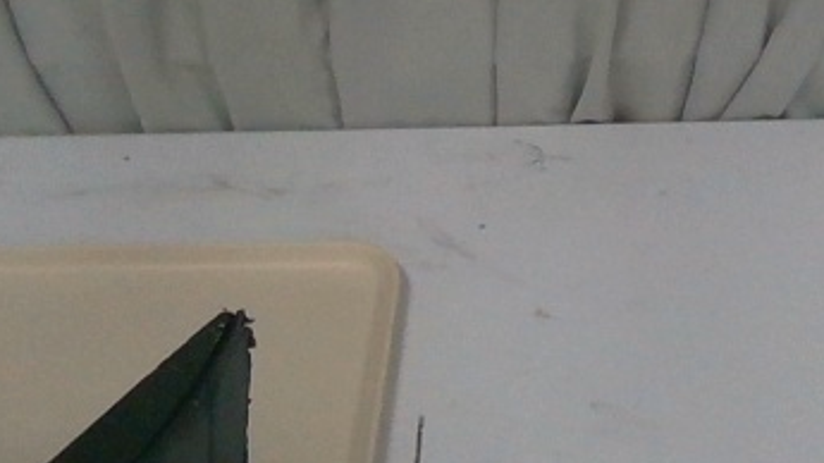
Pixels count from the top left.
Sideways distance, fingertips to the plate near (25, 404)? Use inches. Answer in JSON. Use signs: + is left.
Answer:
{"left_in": 9.1}
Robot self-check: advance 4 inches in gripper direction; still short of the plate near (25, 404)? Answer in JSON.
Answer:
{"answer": true}
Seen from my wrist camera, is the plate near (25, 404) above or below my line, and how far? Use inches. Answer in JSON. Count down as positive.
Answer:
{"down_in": 10.2}
